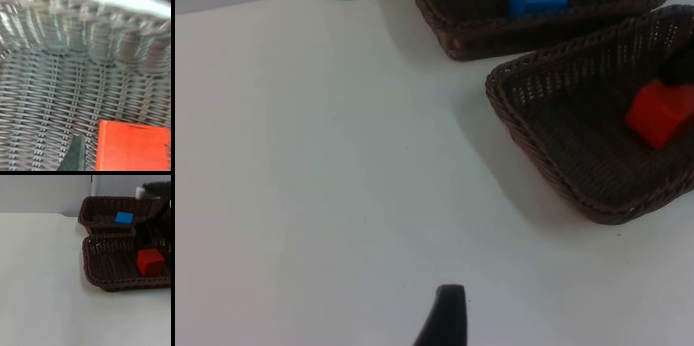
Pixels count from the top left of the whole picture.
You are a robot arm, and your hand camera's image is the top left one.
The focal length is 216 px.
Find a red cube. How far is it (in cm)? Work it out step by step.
Location: (133, 146)
Opposite edges: (98, 145), (169, 152)
Span in the image = sqrt((169 - 98)^2 + (152 - 145)^2) = 71 px
Actual span: about 4.9 cm
Depth = focal length * actual span / span in the image = 216 * 4.9 / 71 = 14.9 cm
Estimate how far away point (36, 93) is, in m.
0.204
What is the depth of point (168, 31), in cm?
15.0
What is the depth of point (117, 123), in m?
0.154
